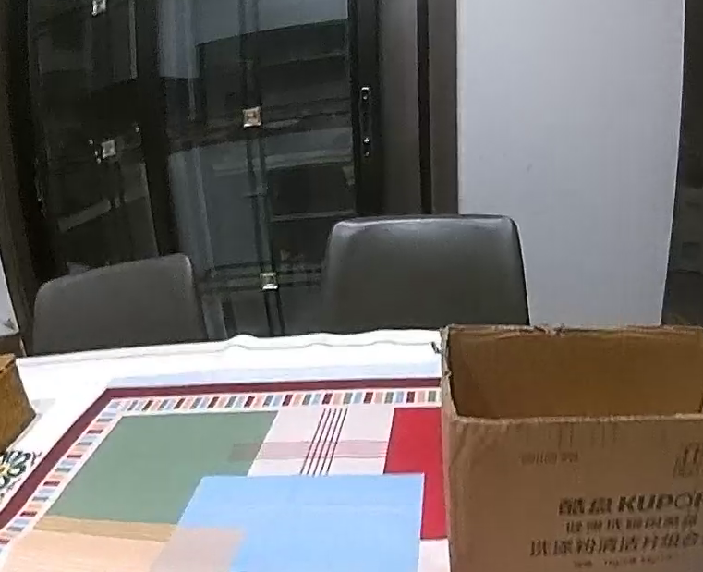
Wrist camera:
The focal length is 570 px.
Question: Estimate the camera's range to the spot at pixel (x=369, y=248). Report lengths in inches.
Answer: About 42.8in.

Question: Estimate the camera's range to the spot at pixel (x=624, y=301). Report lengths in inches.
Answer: About 58.1in.

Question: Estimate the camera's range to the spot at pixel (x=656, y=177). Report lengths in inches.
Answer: About 53.4in.

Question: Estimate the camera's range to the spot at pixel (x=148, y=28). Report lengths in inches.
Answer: About 61.9in.

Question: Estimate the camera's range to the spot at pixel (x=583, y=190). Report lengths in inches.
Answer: About 55.5in.

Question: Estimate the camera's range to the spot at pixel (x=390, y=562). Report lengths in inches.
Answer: About 15.4in.

